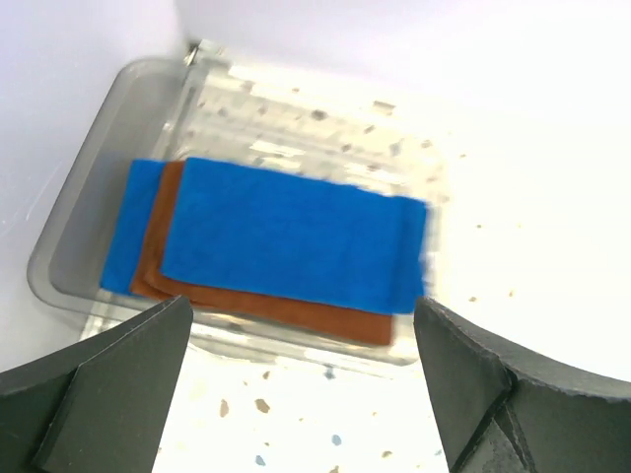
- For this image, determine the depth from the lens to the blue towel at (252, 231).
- The estimated depth of the blue towel at (252, 231) from the camera is 43.4 centimeters.
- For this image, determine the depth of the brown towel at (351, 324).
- The estimated depth of the brown towel at (351, 324) from the camera is 43.7 centimeters.
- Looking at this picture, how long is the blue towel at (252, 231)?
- Physically, the blue towel at (252, 231) is about 28.5 centimeters in length.
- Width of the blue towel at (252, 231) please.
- The width of the blue towel at (252, 231) is 14.3 centimeters.
